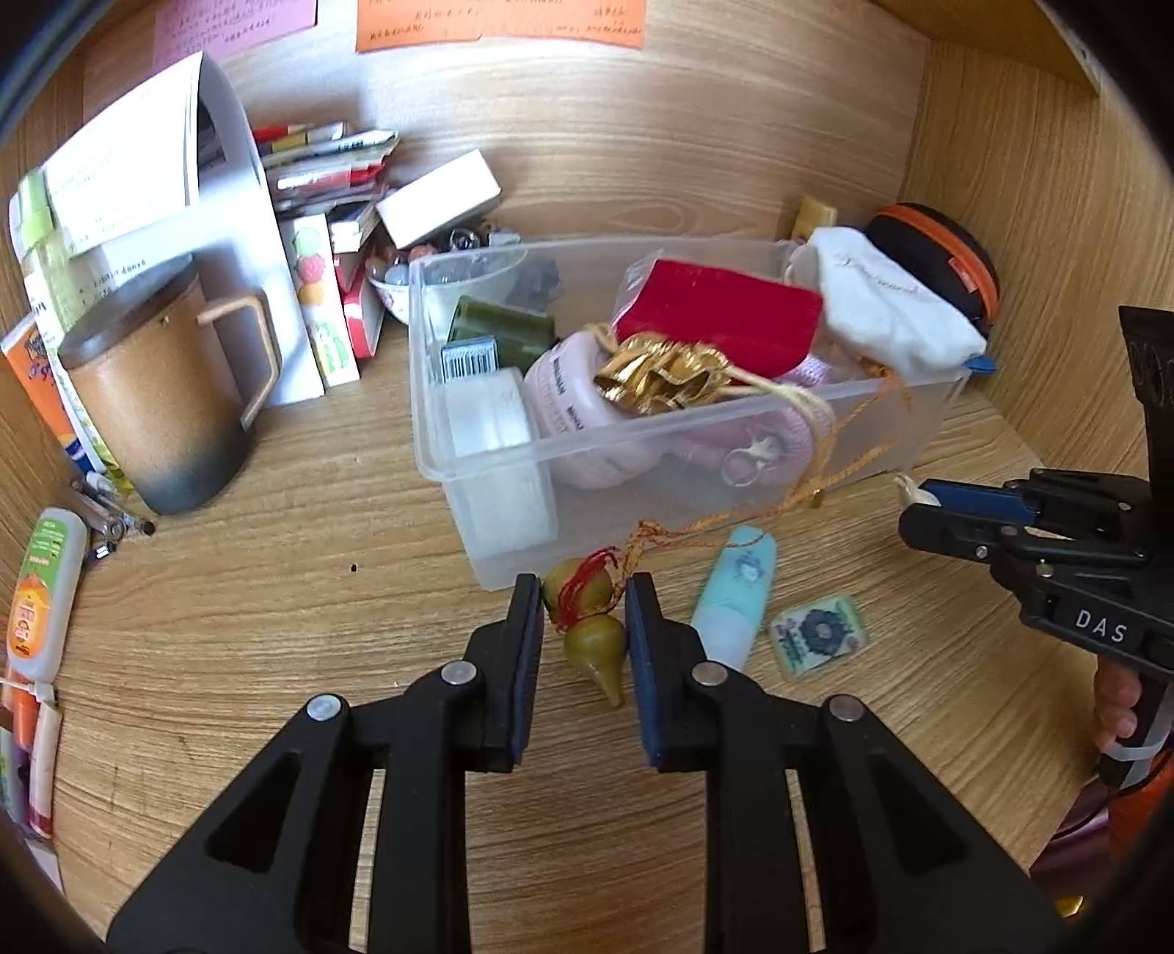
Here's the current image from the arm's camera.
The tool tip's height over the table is 32 mm.
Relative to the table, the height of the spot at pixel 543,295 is 41 mm.
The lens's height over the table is 151 mm.
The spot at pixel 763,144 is 142 mm above the table.
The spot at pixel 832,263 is 104 mm above the table.
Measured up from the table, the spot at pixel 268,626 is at 0 mm.
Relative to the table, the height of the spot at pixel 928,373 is 76 mm.
